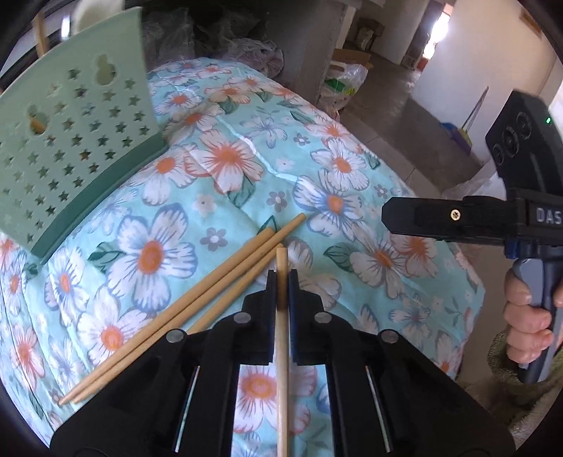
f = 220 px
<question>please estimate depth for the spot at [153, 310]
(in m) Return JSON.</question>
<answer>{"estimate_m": 0.108}</answer>
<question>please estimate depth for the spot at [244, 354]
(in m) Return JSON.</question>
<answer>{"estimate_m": 0.066}</answer>
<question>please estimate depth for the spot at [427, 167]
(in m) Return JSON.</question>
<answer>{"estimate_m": 1.185}</answer>
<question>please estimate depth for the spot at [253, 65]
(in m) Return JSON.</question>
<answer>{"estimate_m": 0.481}</answer>
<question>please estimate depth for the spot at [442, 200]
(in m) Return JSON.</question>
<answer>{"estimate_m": 0.086}</answer>
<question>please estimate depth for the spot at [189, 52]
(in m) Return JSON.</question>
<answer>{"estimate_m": 0.354}</answer>
